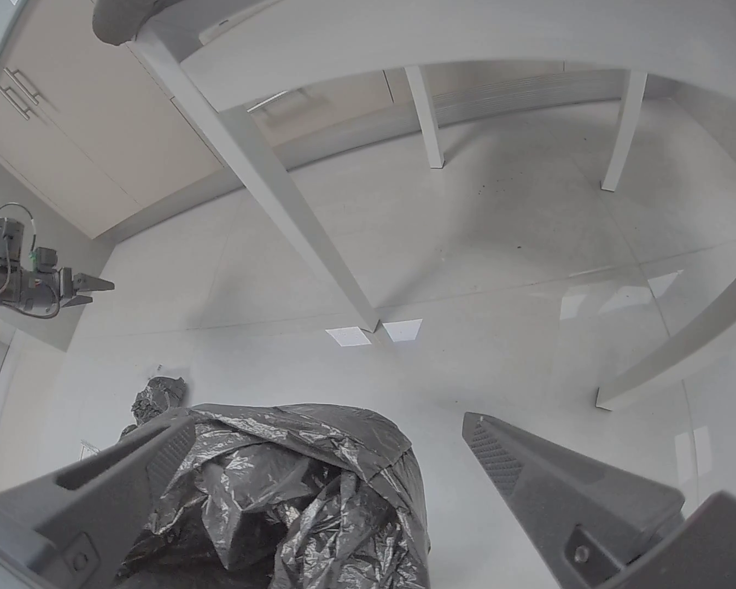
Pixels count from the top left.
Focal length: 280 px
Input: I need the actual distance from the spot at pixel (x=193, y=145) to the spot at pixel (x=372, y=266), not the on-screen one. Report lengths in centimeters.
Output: ~54.8 cm
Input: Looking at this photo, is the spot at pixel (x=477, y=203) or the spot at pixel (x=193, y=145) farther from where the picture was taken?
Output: the spot at pixel (x=193, y=145)
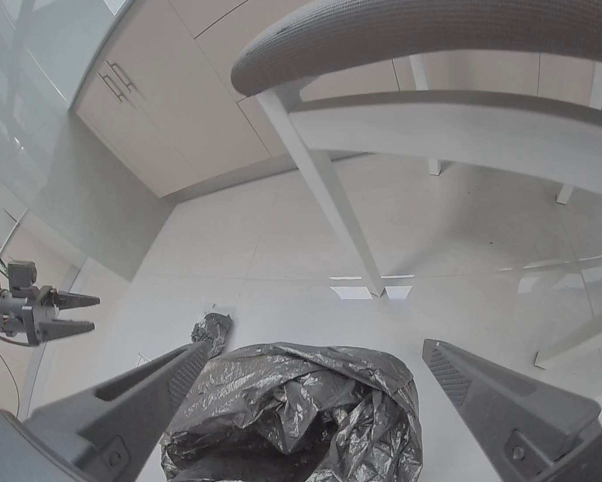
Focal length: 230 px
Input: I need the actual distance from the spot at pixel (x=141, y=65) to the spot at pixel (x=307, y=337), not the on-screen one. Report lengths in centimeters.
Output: ~92.7 cm
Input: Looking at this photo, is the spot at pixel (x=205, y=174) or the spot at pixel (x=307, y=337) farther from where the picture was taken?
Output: the spot at pixel (x=205, y=174)
